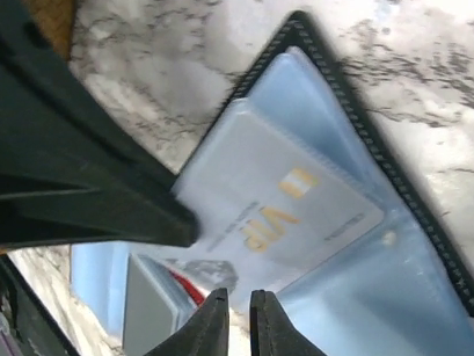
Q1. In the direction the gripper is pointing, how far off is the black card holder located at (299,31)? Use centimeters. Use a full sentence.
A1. Moving straight along its axis, the tool tip reaches the level of the black card holder located at (299,31) after 6.5 cm.

